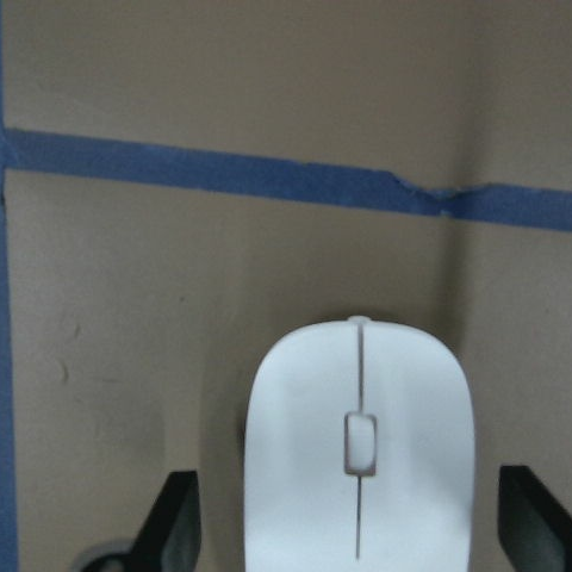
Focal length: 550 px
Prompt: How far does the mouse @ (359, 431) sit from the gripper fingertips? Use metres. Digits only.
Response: 0.034

